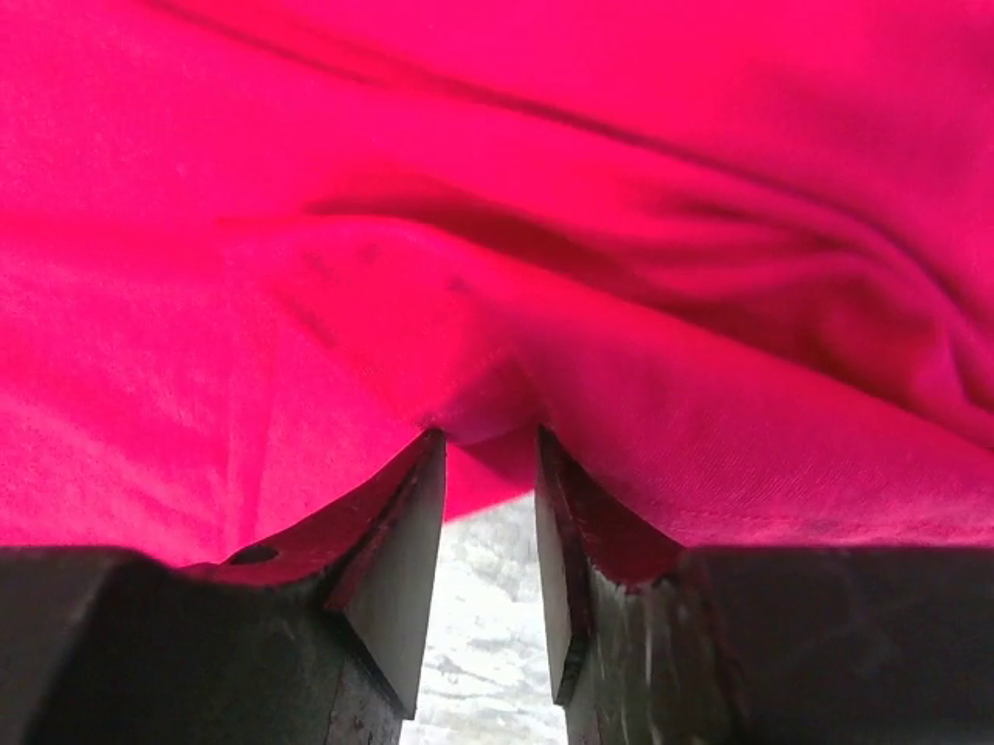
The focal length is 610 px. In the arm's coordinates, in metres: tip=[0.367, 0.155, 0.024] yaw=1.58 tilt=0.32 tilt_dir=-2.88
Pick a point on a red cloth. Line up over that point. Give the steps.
Red cloth: pixel (308, 232)
Spot straight below the gripper: (490, 432)
Offset right in the picture ≈ -0.037 m
Offset up in the picture ≈ 0.052 m
Picture right, in the arm's axes = (cos(yaw), sin(yaw)) = (cos(1.58), sin(1.58)) = (-0.009, 1.000)
Picture up, in the arm's axes = (-sin(yaw), cos(yaw)) = (-1.000, -0.009)
Move = offset right × picture right + offset up × picture up = -0.037 × (-0.009, 1.000) + 0.052 × (-1.000, -0.009) = (-0.052, -0.037) m
Goal = tip + move = (0.367, 0.155) + (-0.052, -0.037) = (0.315, 0.118) m
Distance to move = √((-0.052)² + (-0.037)²) = 0.064 m
Lined up to begin with (within 0.02 m)? 0.064 ≥ 0.02, so no
